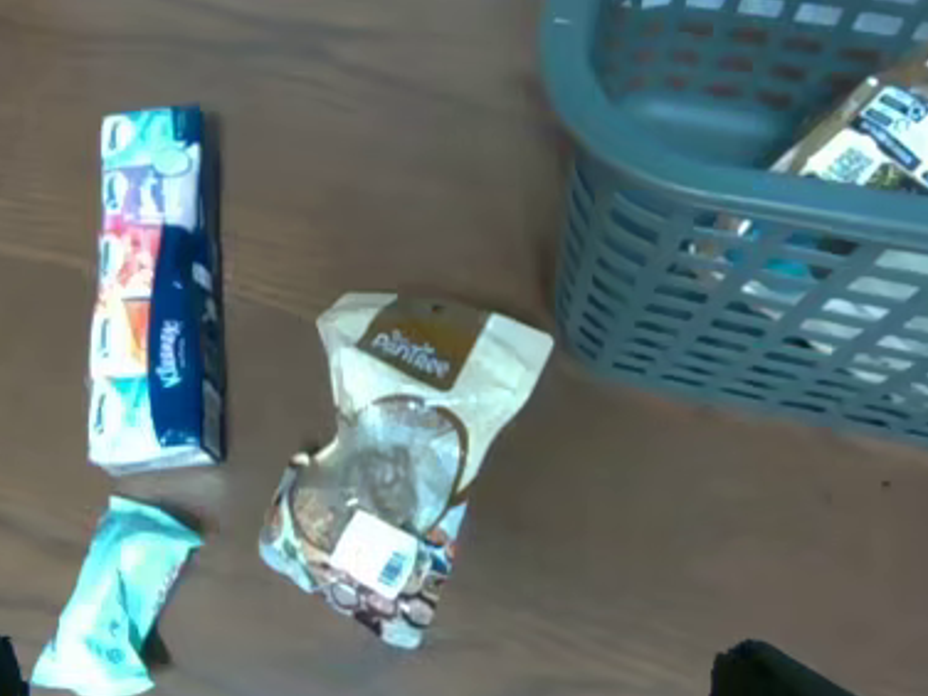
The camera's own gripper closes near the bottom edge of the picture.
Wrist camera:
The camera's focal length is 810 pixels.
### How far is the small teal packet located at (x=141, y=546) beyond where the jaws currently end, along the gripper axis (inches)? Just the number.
12.6

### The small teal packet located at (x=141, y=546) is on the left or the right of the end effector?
left

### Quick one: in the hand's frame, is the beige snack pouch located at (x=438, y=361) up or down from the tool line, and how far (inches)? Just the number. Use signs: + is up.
-5.2

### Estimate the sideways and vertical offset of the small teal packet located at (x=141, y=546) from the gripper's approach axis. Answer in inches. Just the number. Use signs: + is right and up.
-5.2, -8.6

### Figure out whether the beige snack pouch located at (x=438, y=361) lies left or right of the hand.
right

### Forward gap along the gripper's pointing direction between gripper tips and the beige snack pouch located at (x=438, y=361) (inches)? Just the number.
15.6

